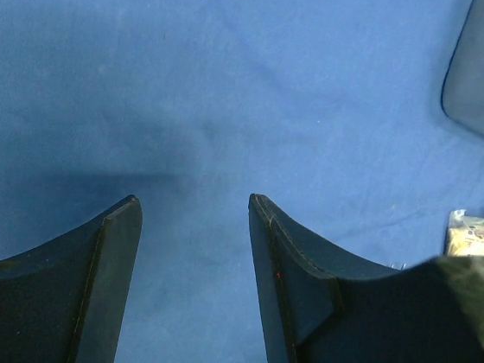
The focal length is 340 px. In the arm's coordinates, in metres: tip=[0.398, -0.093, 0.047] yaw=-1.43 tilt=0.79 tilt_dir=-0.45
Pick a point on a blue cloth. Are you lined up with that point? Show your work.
Blue cloth: at (194, 79)
Where the gripper would land if it went straight down: (173, 188)
Gap right in the image ≈ 0.013 m
Gap up in the image ≈ 0.053 m
Image right, in the arm's axes = (cos(yaw), sin(yaw)) = (cos(-1.43), sin(-1.43)) = (0.140, -0.990)
Image up, in the arm's axes = (-sin(yaw), cos(yaw)) = (0.990, 0.140)
Move = gap right · image right + gap up · image up = 0.013 · (0.140, -0.990) + 0.053 · (0.990, 0.140) = (0.054, -0.005) m
New position = tip + move = (0.398, -0.093) + (0.054, -0.005) = (0.452, -0.098) m
Distance to move = √(0.054² + (-0.005)²) = 0.054 m
Lined up (within 0.02 m)? 0.054 ≥ 0.02, so no
